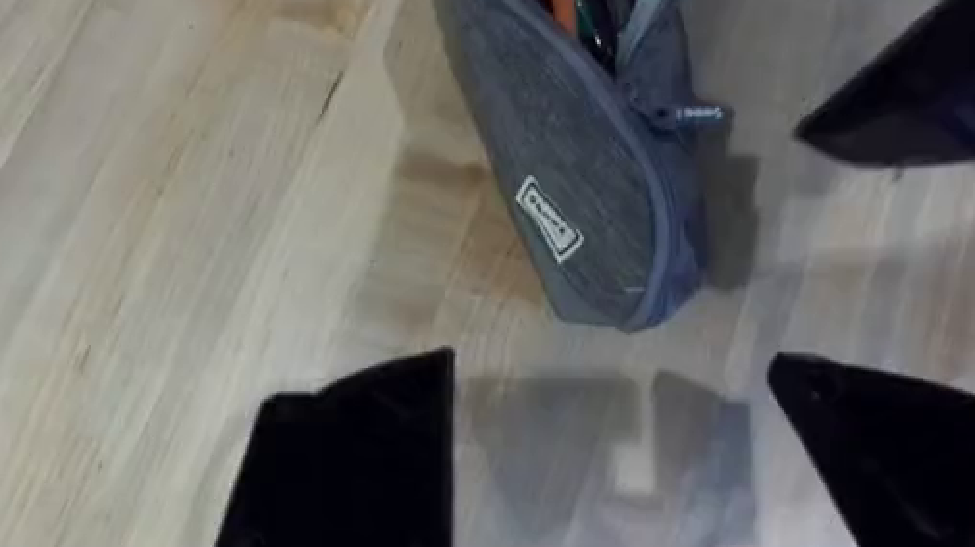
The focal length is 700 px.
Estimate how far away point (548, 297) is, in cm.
33.5
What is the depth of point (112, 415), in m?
0.324
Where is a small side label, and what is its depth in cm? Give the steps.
Location: (561, 235)
Opposite edges: (520, 188), (573, 252)
Size in pixels = sqrt((573 - 520)^2 + (252 - 188)^2) = 83 px
True size ≈ 3.7 cm
Depth = focal length * true size / size in pixels = 700 * 3.7 / 83 = 31.2 cm
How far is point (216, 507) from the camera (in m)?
0.316
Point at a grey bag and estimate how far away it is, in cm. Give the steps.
Location: (586, 131)
Opposite edges: (487, 152), (722, 117)
Size in pixels = sqrt((722 - 487)^2 + (152 - 117)^2) = 238 px
True size ≈ 10.1 cm
Depth = focal length * true size / size in pixels = 700 * 10.1 / 238 = 29.7 cm
